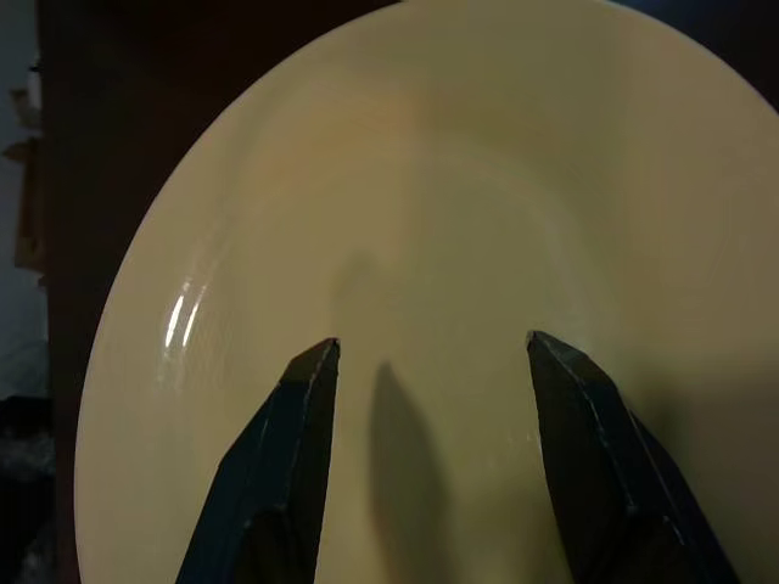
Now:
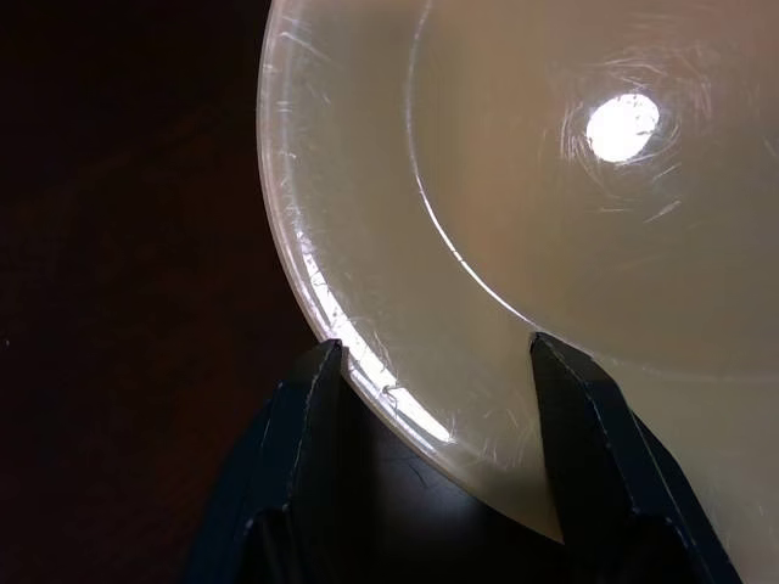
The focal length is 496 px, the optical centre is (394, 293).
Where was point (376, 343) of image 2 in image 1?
out of view
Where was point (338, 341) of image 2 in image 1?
moved
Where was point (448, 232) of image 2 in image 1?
out of view
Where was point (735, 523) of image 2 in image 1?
out of view
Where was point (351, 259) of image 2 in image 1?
out of view
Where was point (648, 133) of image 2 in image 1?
out of view
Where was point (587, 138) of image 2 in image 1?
out of view
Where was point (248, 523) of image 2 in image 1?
on the gripper
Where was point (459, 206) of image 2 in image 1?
out of view
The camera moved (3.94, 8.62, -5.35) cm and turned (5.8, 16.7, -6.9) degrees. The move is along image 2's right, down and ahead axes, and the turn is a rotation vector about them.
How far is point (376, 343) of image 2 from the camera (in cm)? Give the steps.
In image 1: out of view, so can't triangulate
Depth by eye ≈ 11.3 cm
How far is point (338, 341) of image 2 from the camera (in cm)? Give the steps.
In image 1: it moved, so can't triangulate
Depth by eye ≈ 11.2 cm
